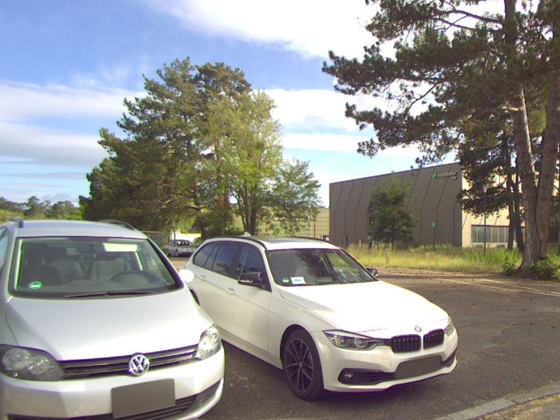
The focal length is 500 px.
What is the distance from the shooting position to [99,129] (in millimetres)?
46491

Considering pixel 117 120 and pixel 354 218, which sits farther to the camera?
pixel 354 218

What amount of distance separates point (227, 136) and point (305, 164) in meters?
6.99

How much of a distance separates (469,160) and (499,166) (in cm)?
401

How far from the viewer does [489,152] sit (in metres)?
46.9

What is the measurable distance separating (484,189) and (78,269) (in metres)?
40.6

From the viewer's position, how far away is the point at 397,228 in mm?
47462

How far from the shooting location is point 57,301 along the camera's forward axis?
12.5 feet

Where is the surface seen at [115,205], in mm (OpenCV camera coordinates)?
(-15582, -332, 49914)

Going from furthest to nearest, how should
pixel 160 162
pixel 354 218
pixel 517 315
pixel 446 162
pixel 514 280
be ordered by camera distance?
pixel 354 218
pixel 446 162
pixel 160 162
pixel 514 280
pixel 517 315

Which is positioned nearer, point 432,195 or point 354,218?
point 432,195

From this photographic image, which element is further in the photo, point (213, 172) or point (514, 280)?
point (213, 172)

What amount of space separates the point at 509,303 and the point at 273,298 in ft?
22.1

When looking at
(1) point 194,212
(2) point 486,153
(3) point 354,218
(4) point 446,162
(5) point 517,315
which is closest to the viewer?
(5) point 517,315

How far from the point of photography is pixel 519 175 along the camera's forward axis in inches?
666

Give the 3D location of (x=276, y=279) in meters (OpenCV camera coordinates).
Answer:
(-0.03, 0.73, 5.45)

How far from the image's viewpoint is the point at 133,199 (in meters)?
46.0

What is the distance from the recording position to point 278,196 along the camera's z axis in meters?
44.2

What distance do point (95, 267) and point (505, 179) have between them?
43857 mm

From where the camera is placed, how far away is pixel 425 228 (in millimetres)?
59464

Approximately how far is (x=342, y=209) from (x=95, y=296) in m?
71.9

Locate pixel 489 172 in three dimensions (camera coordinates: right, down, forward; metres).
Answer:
(17.51, -3.02, 40.01)

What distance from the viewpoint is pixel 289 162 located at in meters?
43.2
